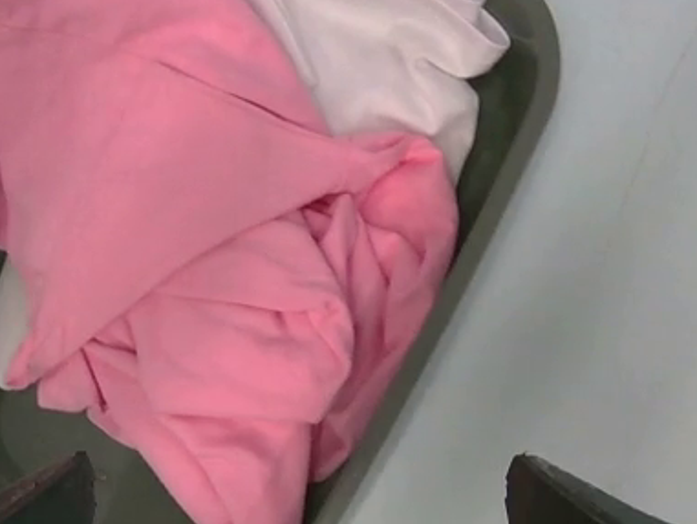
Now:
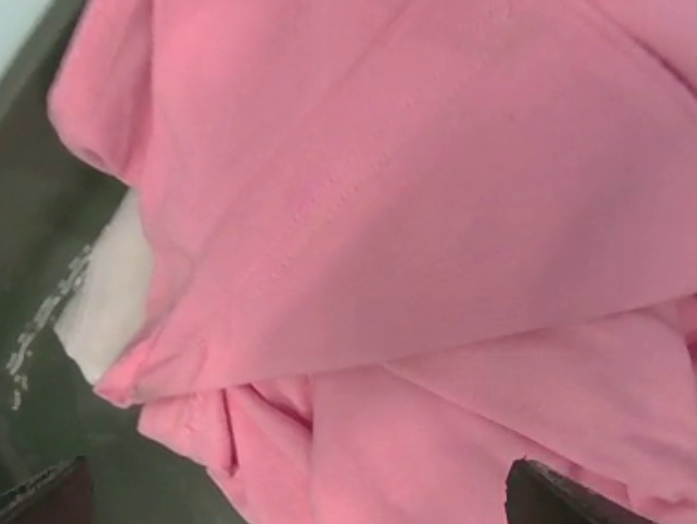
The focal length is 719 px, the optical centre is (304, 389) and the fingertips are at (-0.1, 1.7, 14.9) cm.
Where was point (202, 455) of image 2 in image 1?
[81, 403]
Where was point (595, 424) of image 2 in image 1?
[275, 283]
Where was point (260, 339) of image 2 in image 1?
[91, 302]
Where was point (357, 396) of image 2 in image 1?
[153, 317]
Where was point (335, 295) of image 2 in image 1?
[124, 260]
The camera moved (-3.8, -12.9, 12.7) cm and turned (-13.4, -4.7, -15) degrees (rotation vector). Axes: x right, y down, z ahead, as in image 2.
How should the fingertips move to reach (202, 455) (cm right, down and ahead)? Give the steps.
Match in image 1: (81, 403)
Lens distortion: small
Corrected for the turn = (81, 403) rotated by (13.4, 4.7, 15) degrees = (164, 184)
Parallax in y = 184 - 455 = -271 px
Pixels from centre = 184 - 389 = -205 px
Depth = (focal length * move down - pixels from centre * move ahead) / parallax = (719 * (-12.9) - (-205) * 12.7) / (-271) = (-9275.1 - (-2603.5)) / (-271) = -6671.6 / (-271) = 24.6 cm
Right of the camera = (x - centre x) * depth / focal length = (202 - 304) * 24.6 / 719 = -3.5 cm
Down from the camera = (y - centre y) * depth / focal length = (455 - 389) * 24.6 / 719 = 2.3 cm
From the fingertips = (right, down, depth) - fingertips = (-3.5, 2.3, 24.6) - (-0.1, 1.7, 14.9) = (-3.4, 0.6, 9.7) cm
Between the fingers? no
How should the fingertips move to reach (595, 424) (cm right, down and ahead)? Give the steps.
Match in image 1: (275, 283)
Lens distortion: small
Corrected for the turn = (275, 283) rotated by (13.4, 4.7, 15) degrees = (387, 107)
Parallax in y = 107 - 424 = -317 px
Pixels from centre = 107 - 389 = -282 px
Depth = (focal length * move down - pixels from centre * move ahead) / parallax = (719 * (-12.9) - (-282) * 12.7) / (-317) = (-9275.1 - (-3581.4)) / (-317) = -5693.7 / (-317) = 18.0 cm
Right of the camera = (x - centre x) * depth / focal length = (595 - 304) * 18.0 / 719 = 7.3 cm
Down from the camera = (y - centre y) * depth / focal length = (424 - 389) * 18.0 / 719 = 0.9 cm
From the fingertips = (right, down, depth) - fingertips = (7.3, 0.9, 18.0) - (-0.1, 1.7, 14.9) = (7.4, -0.8, 3.1) cm
Between the fingers? no
